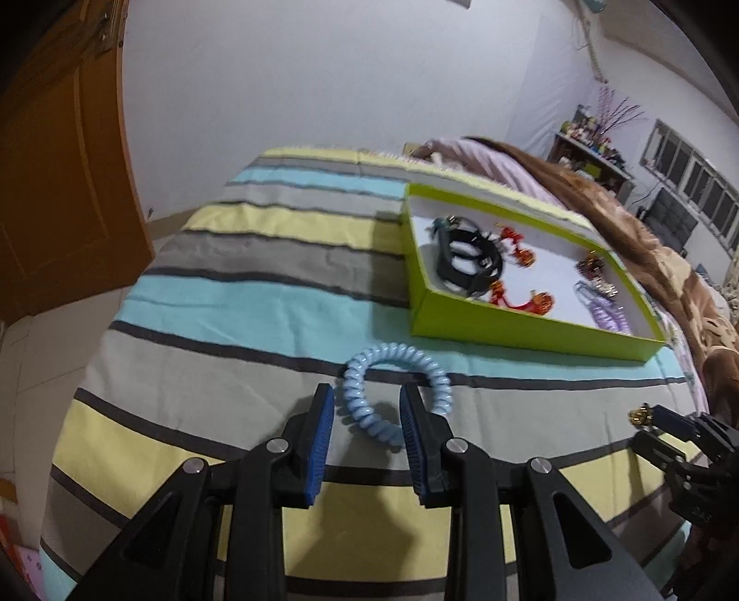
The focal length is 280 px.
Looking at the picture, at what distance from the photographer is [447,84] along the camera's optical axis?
3.374 ft

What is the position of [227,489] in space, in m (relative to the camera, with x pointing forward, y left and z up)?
(0.063, 0.039, -0.049)

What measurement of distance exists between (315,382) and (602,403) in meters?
0.197

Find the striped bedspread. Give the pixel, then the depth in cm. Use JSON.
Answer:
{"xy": [258, 296], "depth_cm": 15.9}

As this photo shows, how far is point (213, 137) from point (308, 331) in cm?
113.6

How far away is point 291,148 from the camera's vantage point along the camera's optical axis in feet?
1.170

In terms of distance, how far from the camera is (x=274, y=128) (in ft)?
3.032

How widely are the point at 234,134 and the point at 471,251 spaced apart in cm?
111.0

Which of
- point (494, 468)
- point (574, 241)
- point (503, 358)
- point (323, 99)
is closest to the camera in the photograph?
point (494, 468)

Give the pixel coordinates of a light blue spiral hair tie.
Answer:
(395, 354)

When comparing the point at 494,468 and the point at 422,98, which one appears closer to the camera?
the point at 494,468

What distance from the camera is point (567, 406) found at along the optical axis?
141mm

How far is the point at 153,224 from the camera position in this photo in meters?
0.911

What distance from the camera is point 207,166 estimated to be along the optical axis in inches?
35.75

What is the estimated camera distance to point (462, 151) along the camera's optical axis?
0.582 metres

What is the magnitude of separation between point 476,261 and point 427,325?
0.099 metres

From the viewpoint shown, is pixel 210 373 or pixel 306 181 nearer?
pixel 210 373

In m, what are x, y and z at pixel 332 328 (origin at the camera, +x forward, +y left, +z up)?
(0.153, 0.018, -0.006)

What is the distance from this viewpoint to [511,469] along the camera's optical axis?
0.228 feet

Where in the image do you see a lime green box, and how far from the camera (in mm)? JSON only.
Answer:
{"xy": [508, 335], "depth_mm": 154}
